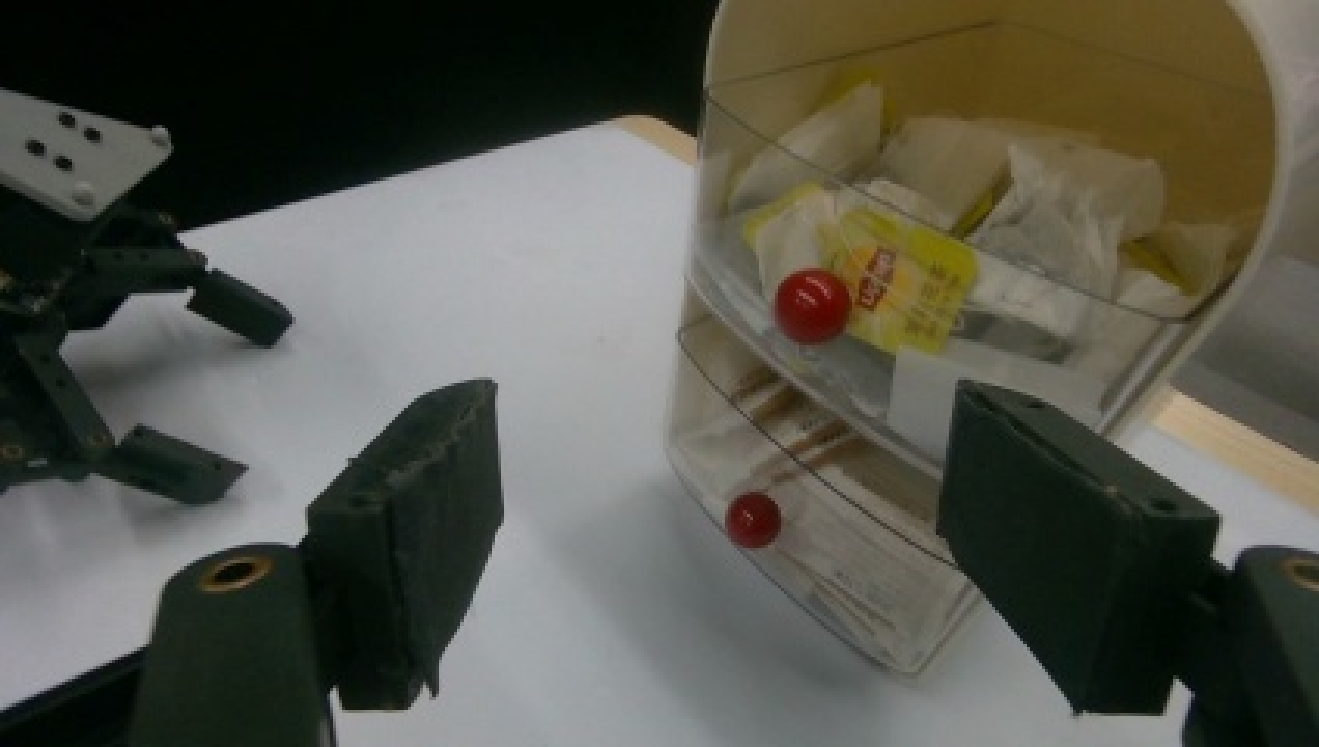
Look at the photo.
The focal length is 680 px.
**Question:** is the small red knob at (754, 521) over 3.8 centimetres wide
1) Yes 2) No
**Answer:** 2

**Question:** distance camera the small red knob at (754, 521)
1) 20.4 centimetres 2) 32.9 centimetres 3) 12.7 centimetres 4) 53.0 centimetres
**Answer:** 1

